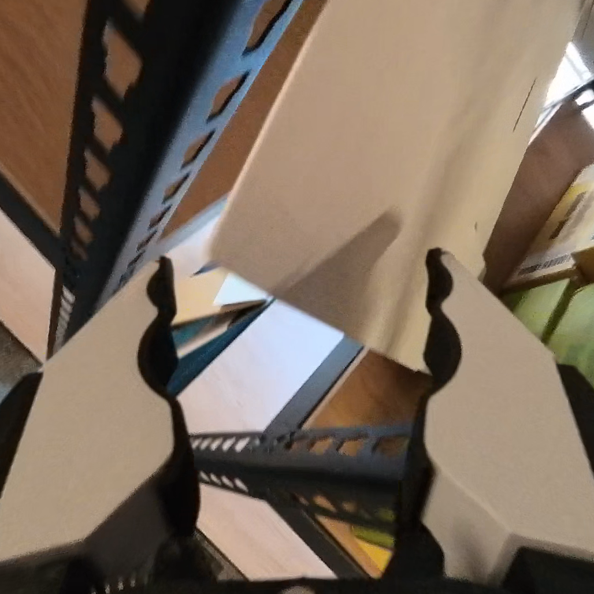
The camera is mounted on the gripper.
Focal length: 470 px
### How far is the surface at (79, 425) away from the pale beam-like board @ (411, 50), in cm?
11.8 cm

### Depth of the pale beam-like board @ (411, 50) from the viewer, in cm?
12.2 cm

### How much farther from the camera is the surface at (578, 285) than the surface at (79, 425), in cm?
28.7 cm

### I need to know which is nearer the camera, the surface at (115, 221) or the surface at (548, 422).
The surface at (548, 422)

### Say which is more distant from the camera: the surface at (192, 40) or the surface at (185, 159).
The surface at (185, 159)

